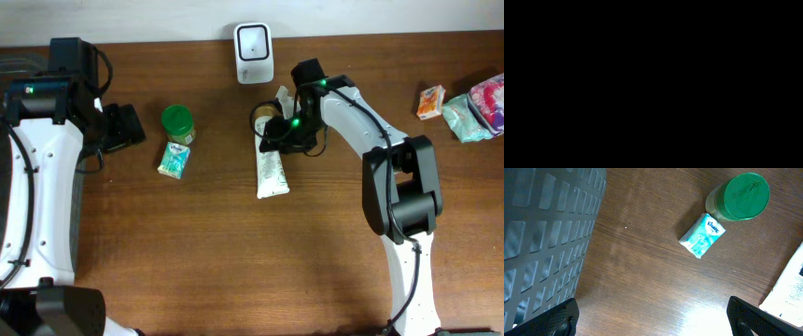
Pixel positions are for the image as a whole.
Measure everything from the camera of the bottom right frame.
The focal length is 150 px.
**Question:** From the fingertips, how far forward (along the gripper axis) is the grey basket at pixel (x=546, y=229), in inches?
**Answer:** 2.0 in

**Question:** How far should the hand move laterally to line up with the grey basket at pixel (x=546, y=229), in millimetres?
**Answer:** Left 90 mm

